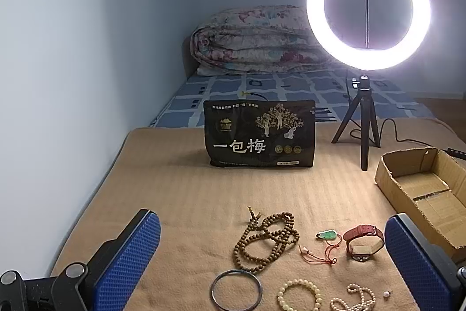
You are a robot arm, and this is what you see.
Whats the length of the black printed bag
(Unit: cm)
23.3

For my depth test, please say which of the black printed bag and the torn cardboard box is the farther object.
black printed bag

What's the minimum gripper opening that fits around the black printed bag? (Unit: cm)
14.1

